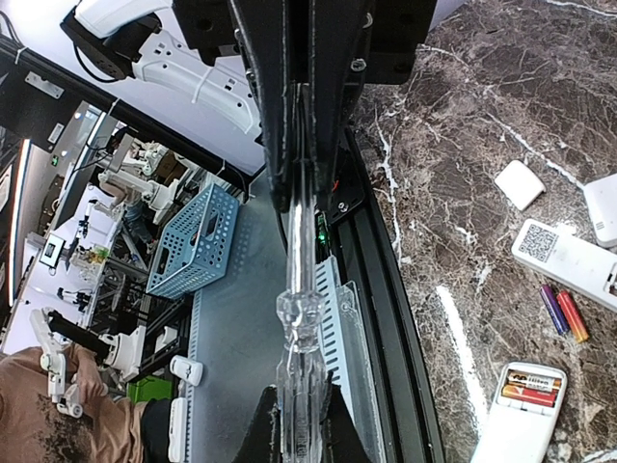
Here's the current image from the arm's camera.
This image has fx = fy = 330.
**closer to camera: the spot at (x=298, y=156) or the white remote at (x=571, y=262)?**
The closer one is the spot at (x=298, y=156).

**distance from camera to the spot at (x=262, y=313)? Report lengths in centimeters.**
I'd estimate 49.9 cm.

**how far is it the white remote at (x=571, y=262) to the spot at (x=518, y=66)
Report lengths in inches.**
10.5 in or so.

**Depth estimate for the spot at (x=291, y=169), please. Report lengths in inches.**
Approximately 3.3 in.

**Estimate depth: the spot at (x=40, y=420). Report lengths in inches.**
It's about 23.3 in away.

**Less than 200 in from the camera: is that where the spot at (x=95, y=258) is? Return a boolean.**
True

